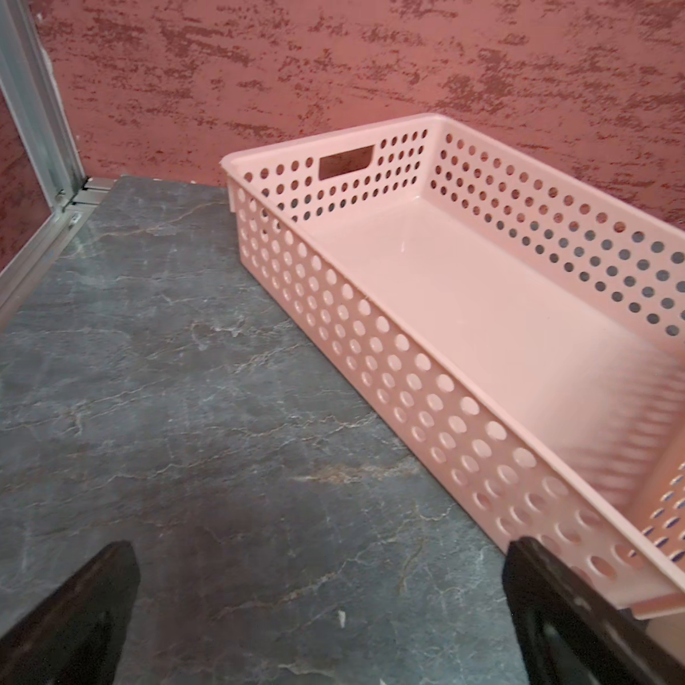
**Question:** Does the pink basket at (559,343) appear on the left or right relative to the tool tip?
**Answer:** Easy: right.

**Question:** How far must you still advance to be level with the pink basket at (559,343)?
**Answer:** 20.8 centimetres in the pointing direction.

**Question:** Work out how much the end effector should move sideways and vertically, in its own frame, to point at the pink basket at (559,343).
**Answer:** It's 18.9 centimetres right and 5.2 centimetres down in the gripper's frame.

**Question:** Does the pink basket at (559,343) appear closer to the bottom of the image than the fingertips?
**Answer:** No.

